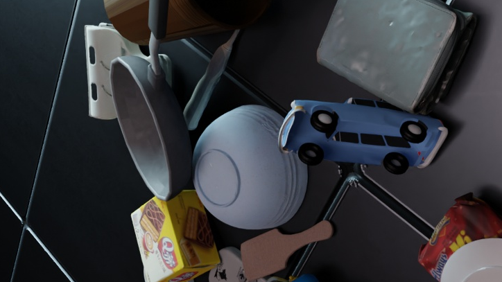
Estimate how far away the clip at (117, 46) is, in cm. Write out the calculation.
Edges: (107, 23), (107, 120)
True size parallel to the image plane ≈ 12.9 cm
Apparent size = 120 − 23 = 97 px
Focal length ≈ 640 px
Depth = focal length × true size ÷ apparent size = 640 × 12.9 ÷ 97 = 85.1 cm
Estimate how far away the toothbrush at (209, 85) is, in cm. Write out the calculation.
Edges: (235, 30), (187, 128)
True size parallel to the image plane ≈ 13.1 cm
Apparent size = √((235 − 187)² + (128 − 30)²) = 109 px
Depth = focal length × true size ÷ apparent size = 640 × 13.1 ÷ 109 = 76.9 cm
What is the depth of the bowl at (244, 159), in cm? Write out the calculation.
Edges: (251, 104), (250, 229)
True size parallel to the image plane ≈ 14.5 cm
Apparent size = √((251 − 250)² + (229 − 104)²) = 125 px
Depth = focal length × true size ÷ apparent size = 640 × 14.5 ÷ 125 = 74.2 cm
